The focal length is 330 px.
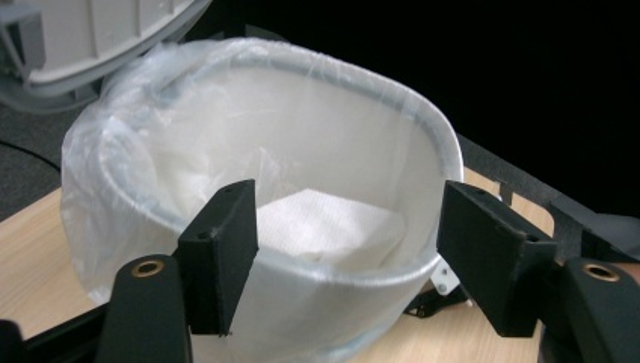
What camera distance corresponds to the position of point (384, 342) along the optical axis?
0.365m

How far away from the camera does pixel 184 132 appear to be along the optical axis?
0.221 metres

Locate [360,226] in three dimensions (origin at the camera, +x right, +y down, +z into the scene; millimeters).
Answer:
(35, 39, 286)

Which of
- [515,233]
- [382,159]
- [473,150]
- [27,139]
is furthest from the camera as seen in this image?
[473,150]

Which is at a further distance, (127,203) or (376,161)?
(376,161)

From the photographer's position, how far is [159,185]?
0.233 meters

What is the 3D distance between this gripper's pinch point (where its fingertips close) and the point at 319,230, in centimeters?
17.0

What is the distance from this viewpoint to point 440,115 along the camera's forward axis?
0.790 ft

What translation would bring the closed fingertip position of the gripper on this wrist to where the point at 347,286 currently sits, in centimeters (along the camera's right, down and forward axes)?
(0.3, 3.9, 3.2)

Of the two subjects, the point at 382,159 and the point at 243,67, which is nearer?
the point at 243,67

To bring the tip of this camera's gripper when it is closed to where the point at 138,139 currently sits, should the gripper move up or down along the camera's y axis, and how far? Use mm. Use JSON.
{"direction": "up", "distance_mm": 32}

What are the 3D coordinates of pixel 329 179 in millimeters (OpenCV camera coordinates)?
(9, -2, 310)

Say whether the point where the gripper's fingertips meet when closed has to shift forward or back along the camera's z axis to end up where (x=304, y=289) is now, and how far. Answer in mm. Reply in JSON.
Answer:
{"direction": "forward", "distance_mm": 32}

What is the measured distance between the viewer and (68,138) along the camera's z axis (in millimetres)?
174

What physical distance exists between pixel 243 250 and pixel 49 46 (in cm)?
13.3

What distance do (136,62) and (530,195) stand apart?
66.49 inches

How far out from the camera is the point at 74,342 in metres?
0.061

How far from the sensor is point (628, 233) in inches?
53.04

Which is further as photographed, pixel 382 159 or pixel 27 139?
pixel 27 139

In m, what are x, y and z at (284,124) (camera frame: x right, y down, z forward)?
(-0.032, -0.052, 0.298)

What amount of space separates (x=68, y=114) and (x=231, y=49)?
156.8 centimetres

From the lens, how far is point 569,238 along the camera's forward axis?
4.595 feet

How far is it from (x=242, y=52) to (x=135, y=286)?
0.760 feet

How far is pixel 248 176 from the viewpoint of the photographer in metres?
0.309

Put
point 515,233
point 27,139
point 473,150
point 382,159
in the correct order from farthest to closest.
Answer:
point 473,150 > point 27,139 > point 382,159 > point 515,233

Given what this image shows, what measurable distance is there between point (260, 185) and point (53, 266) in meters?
0.256

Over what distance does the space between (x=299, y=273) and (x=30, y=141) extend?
163.7 cm
